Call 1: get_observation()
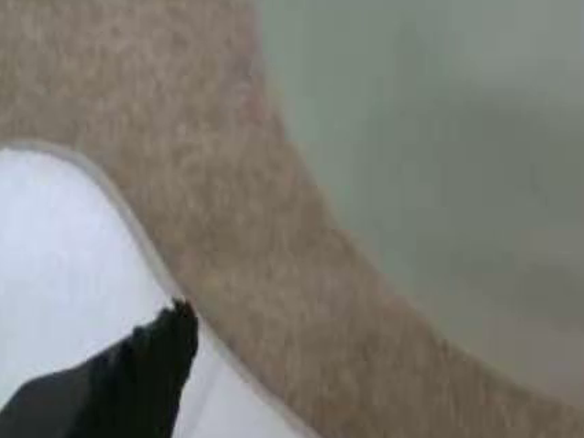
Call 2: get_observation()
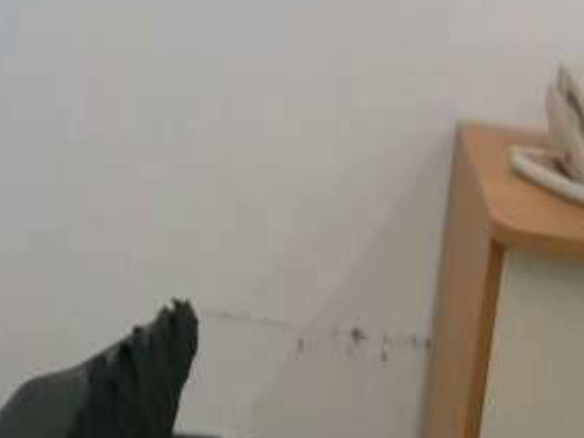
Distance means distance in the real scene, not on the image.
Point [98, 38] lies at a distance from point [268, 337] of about 35.5 centimeters.
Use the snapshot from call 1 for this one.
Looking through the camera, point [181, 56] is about 42.3 centimeters away.
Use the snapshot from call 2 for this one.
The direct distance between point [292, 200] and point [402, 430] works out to 30.4 centimeters.
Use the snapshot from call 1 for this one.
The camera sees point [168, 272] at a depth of 34.2 centimeters.
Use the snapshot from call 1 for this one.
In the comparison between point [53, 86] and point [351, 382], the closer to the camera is point [351, 382].
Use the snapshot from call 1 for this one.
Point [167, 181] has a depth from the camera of 37.1 centimeters.
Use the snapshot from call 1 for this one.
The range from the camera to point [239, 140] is 39.6 centimeters.
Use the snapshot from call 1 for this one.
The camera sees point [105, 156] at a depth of 37.1 centimeters.
